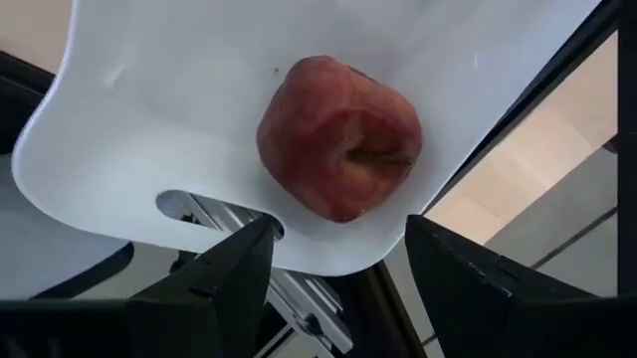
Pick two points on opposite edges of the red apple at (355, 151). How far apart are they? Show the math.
True size ≈ 6.6 cm
Endpoints: (269, 106), (405, 178)
Size in the image = √((405 − 269)² + (178 − 106)²) = 154 px
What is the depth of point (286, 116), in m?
0.126
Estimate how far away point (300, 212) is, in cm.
16.2
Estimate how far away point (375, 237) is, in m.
0.154
